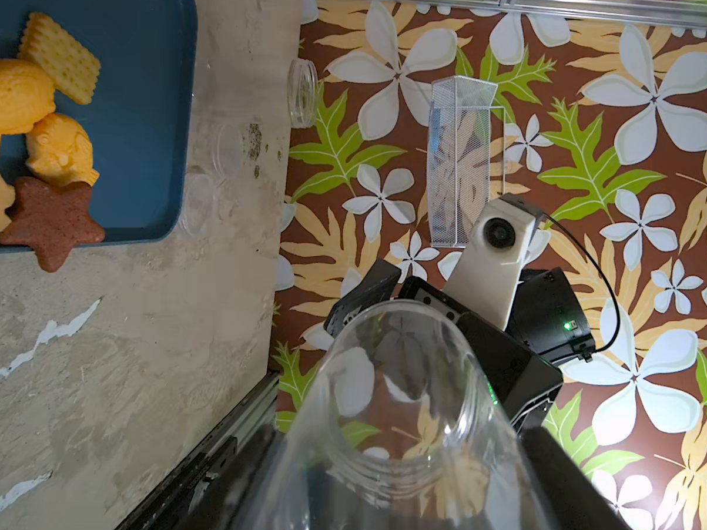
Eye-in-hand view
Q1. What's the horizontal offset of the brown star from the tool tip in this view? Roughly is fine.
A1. left: 20 cm

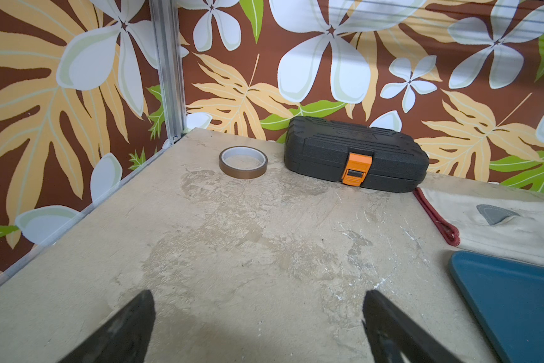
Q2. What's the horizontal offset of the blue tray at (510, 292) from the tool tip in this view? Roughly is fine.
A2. right: 28 cm

